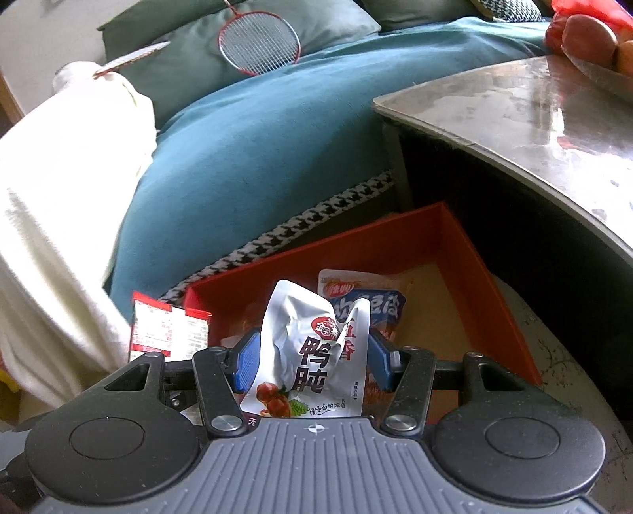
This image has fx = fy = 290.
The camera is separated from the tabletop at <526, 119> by 0.175 meters.
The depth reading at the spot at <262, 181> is 0.279 meters.
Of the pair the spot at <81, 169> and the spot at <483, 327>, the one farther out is the spot at <81, 169>.
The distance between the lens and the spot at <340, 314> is 0.248 meters.
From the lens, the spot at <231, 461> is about 0.045 meters away.
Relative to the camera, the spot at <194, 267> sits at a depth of 0.293 meters.
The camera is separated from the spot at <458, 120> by 0.197 meters.
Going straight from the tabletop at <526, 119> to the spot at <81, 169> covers 0.471 meters.
